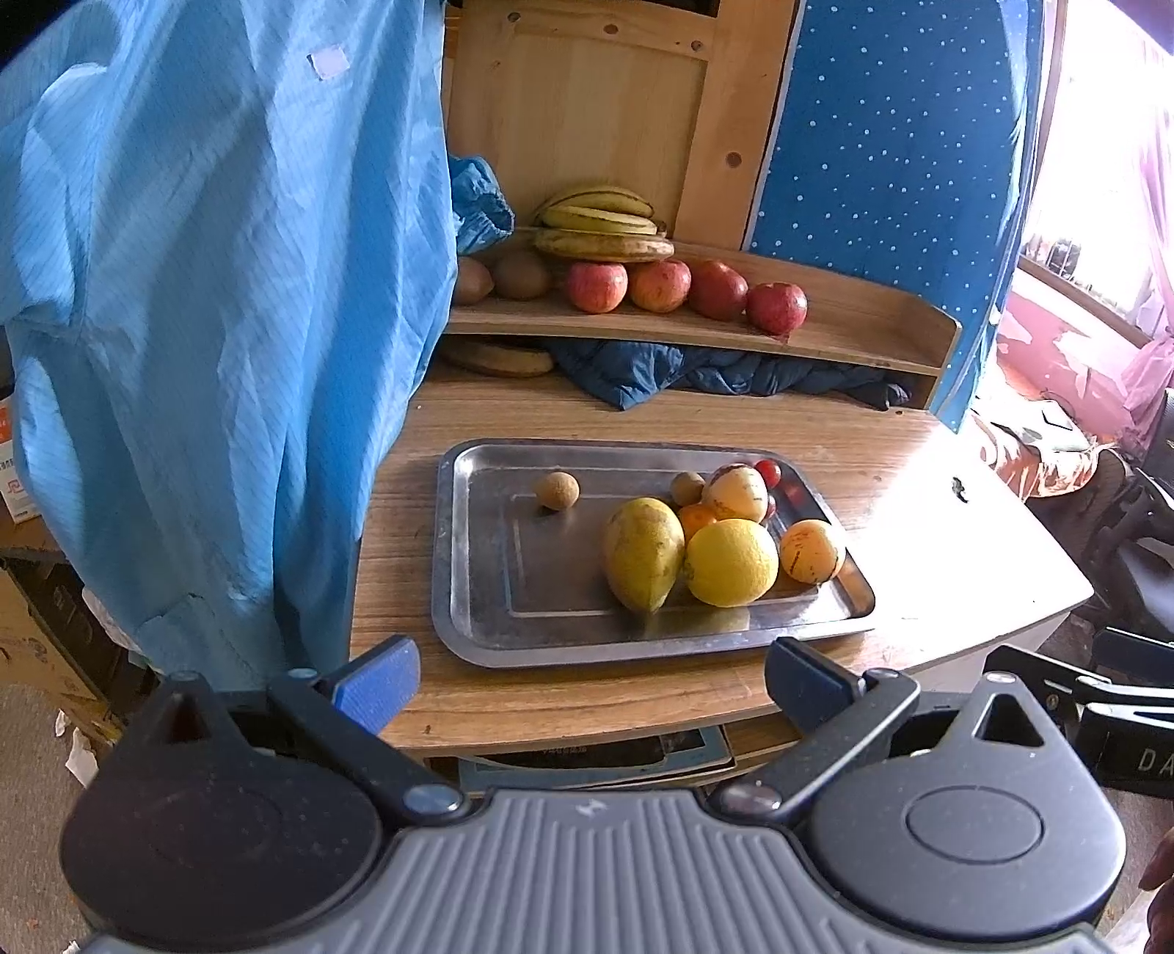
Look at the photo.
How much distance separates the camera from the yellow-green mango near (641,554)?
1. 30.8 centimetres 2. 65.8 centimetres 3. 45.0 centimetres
1
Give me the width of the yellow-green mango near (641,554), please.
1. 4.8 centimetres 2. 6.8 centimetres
1
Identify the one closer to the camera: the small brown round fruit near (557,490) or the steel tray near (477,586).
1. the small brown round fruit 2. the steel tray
2
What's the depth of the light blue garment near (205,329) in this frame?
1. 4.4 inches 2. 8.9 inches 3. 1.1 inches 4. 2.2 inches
2
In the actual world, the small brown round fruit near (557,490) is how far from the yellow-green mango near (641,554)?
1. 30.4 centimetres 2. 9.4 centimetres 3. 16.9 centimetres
2
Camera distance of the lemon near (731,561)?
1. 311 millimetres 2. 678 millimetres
1
